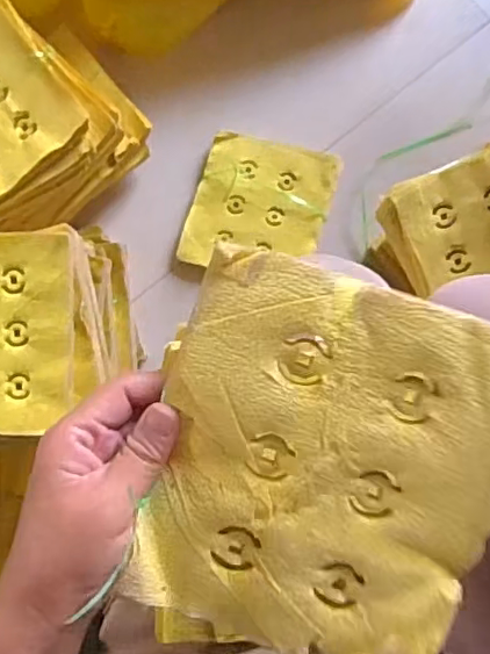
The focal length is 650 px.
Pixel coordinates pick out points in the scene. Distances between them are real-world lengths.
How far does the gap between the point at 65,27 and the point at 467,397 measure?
2.578 ft

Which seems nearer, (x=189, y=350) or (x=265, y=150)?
(x=189, y=350)

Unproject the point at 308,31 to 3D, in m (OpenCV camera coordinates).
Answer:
(0.090, -0.425, 0.953)

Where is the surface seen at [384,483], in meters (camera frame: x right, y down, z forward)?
(0.068, 0.076, 0.317)

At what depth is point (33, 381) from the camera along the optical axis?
601 millimetres

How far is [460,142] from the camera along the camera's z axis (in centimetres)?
88.3

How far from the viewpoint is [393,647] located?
0.313 meters

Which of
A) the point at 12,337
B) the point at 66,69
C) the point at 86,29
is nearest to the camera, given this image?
the point at 12,337

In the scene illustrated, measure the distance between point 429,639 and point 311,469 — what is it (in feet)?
0.331

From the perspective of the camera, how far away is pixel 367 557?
0.319 m

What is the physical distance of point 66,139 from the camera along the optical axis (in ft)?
2.132

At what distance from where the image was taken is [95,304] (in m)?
0.633

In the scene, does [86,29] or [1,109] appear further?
[86,29]

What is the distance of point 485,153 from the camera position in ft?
2.261

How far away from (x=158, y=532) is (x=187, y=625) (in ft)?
0.381

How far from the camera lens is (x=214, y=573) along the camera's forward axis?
32.3 centimetres

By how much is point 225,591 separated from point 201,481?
59mm

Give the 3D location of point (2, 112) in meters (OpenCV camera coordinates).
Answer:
(-0.250, -0.221, 0.662)

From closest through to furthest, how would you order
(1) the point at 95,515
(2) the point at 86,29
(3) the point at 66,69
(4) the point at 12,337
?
1. (1) the point at 95,515
2. (4) the point at 12,337
3. (3) the point at 66,69
4. (2) the point at 86,29

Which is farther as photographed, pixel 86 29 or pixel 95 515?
pixel 86 29

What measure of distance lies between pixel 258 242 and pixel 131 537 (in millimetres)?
605

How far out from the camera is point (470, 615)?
0.424m

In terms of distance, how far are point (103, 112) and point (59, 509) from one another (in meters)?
0.538
